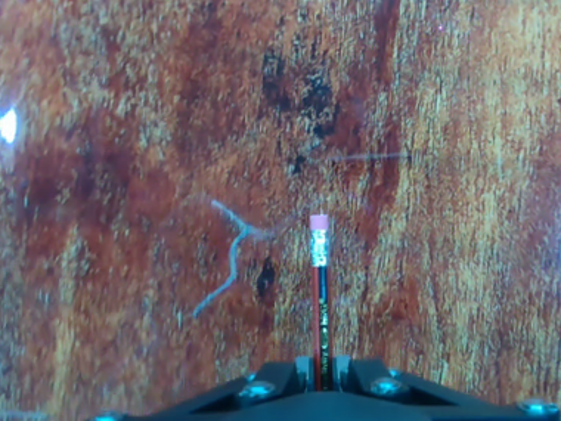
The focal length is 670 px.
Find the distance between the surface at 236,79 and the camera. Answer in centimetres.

The depth is 30.3 centimetres.

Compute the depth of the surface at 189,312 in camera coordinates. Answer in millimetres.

The depth is 312 millimetres.

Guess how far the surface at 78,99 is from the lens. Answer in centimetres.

Estimated at 31.0 centimetres.

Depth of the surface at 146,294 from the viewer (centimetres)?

Approximately 31.3 centimetres.

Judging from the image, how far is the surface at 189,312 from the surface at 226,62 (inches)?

Around 4.5 inches, point to point.

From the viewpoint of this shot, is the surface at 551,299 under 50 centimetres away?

yes

